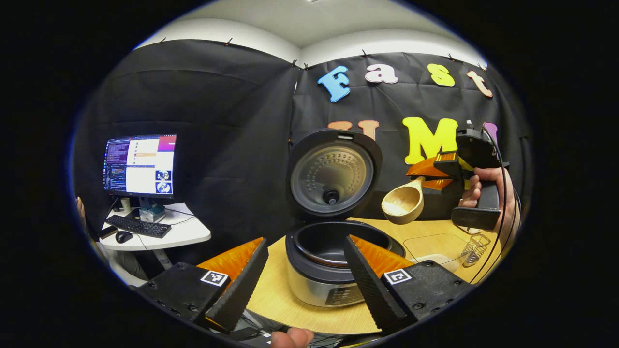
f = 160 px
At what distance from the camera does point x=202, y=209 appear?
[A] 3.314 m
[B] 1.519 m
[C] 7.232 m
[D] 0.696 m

D

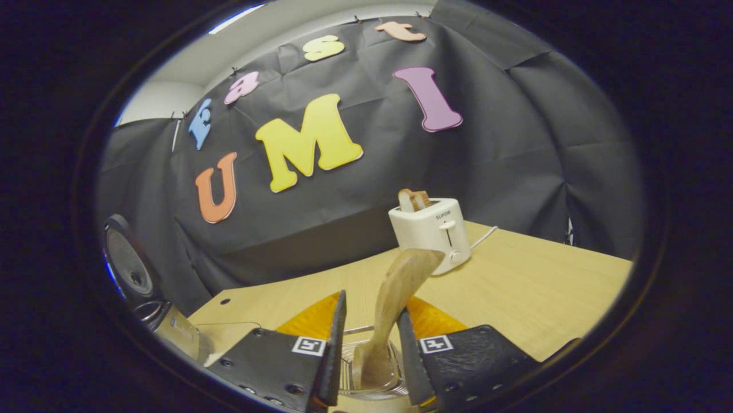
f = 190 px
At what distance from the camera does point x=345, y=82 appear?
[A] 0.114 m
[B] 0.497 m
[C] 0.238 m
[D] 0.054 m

B

